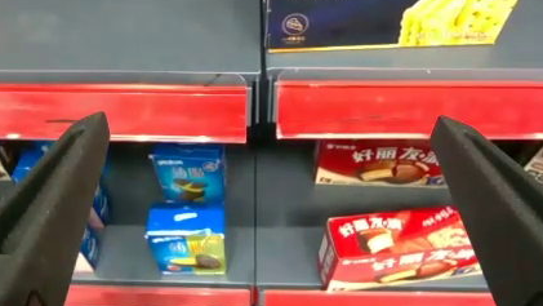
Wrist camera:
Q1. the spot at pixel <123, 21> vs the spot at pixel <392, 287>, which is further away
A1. the spot at pixel <392, 287>

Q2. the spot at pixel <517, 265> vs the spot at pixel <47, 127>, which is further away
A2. the spot at pixel <47, 127>

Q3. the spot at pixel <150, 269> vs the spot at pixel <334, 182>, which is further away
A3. the spot at pixel <334, 182>

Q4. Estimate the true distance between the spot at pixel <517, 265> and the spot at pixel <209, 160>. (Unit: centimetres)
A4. around 47.2 centimetres

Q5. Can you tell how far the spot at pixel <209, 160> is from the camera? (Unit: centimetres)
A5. around 54.3 centimetres

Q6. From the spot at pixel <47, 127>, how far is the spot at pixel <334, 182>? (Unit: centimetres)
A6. around 47.0 centimetres

